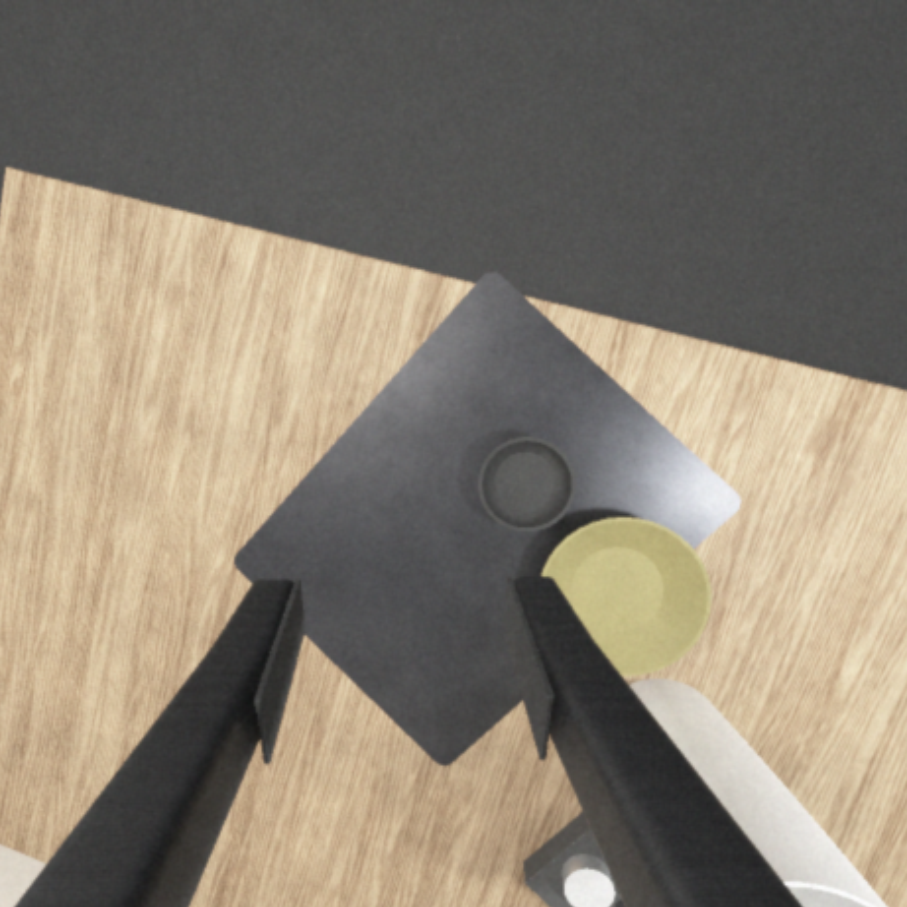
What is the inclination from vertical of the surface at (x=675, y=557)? 51°
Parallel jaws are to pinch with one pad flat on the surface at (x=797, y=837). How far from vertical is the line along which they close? 88°
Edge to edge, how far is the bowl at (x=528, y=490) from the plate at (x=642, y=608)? 1.5 centimetres
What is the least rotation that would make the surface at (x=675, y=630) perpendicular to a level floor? 50°
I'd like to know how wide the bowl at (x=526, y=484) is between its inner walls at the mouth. 7.5 centimetres
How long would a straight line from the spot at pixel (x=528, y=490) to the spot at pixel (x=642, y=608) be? 14.6 centimetres
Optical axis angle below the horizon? 84°
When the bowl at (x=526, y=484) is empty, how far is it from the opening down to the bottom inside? 1.7 centimetres
